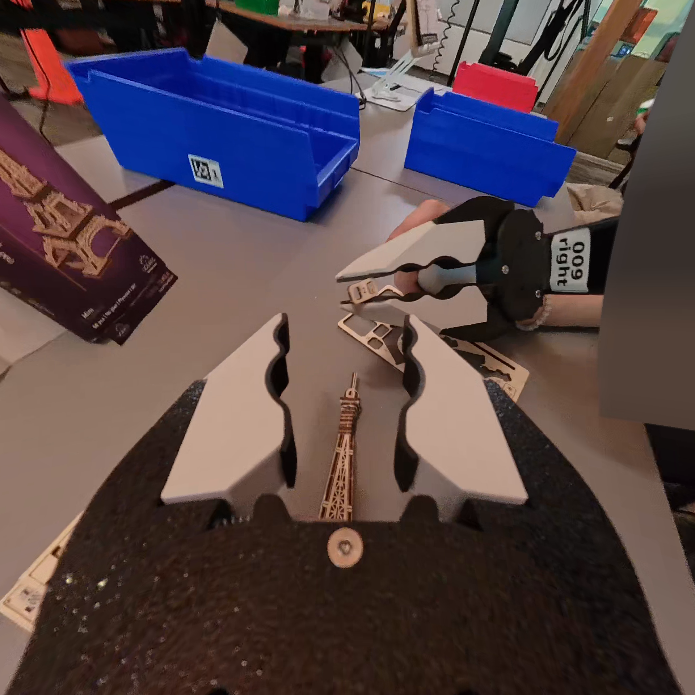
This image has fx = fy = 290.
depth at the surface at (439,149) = 53 cm
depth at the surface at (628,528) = 20 cm
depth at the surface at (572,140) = 346 cm
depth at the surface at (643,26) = 283 cm
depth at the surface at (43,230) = 19 cm
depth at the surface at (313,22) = 257 cm
